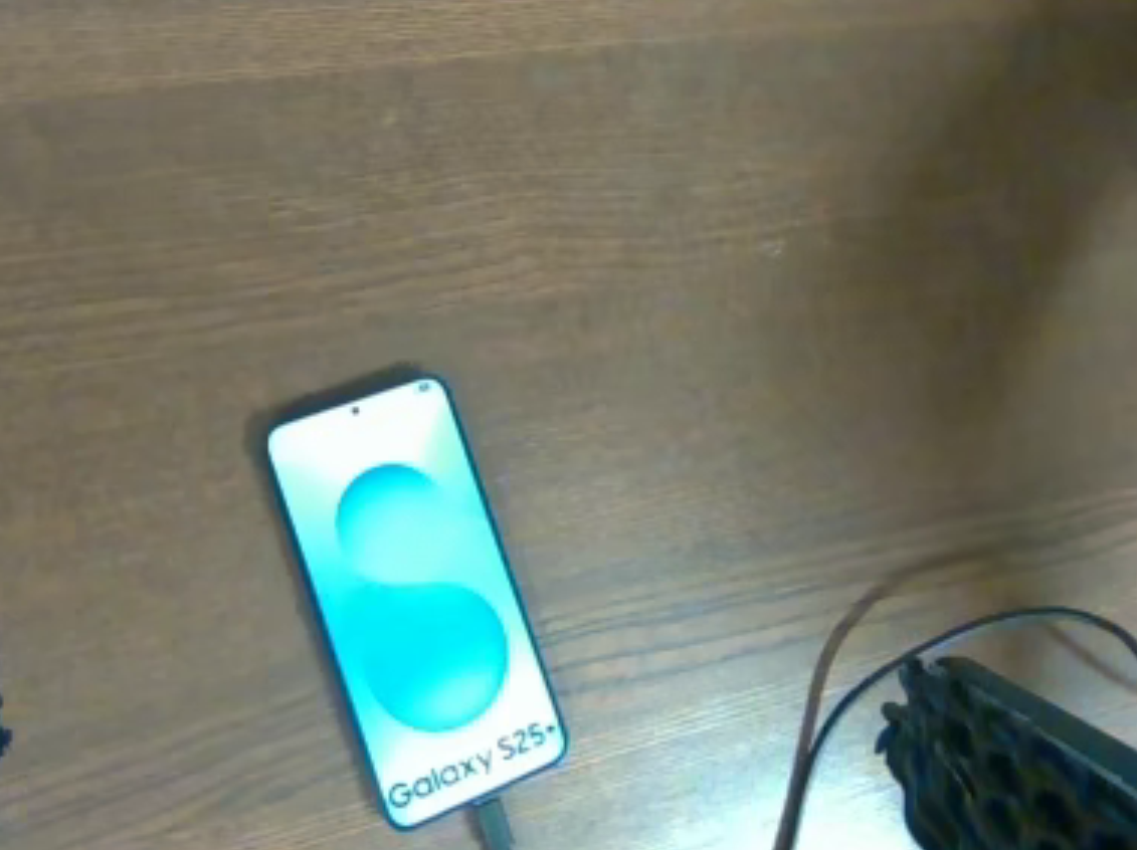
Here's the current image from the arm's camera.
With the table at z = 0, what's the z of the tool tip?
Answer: The drop is 11.3in.
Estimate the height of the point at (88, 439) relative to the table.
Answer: It's 0.0in up.
